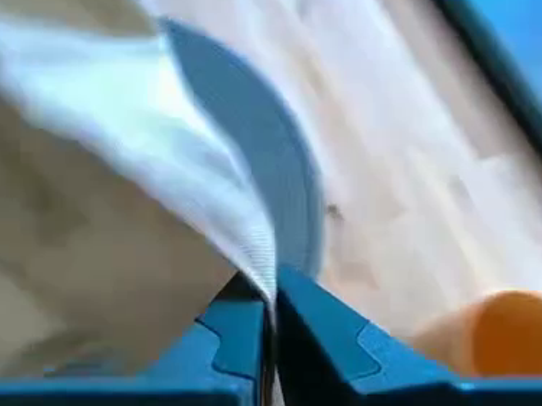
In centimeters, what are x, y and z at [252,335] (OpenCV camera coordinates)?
(-0.3, 2.0, 6.9)

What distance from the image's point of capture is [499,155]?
1.453 ft

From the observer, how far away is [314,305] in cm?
8.2

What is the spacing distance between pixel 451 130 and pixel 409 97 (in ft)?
0.16

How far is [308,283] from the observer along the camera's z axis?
0.09 meters

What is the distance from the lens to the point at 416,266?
384 millimetres

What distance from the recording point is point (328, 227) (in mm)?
381

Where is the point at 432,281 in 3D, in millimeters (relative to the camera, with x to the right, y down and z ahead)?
(127, 62, 382)

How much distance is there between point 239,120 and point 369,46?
159 millimetres

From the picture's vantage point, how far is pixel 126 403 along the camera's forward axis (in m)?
0.03

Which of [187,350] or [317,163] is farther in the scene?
[317,163]

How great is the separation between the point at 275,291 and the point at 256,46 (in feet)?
1.25

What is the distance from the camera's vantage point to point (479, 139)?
445 millimetres

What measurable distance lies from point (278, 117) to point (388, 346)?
0.35 metres

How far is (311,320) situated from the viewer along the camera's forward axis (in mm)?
76

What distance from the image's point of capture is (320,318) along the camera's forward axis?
0.08 m

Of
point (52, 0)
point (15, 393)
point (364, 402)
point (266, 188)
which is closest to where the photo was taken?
point (15, 393)

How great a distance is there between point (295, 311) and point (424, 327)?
31.5 cm

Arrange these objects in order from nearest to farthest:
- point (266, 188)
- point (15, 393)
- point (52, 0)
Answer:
point (15, 393) < point (52, 0) < point (266, 188)

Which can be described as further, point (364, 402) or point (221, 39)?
point (221, 39)

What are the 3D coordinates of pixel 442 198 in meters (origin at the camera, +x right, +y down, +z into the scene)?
(0.146, -0.004, 0.413)

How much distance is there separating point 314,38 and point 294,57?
0.106ft

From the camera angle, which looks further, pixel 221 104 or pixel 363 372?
pixel 221 104
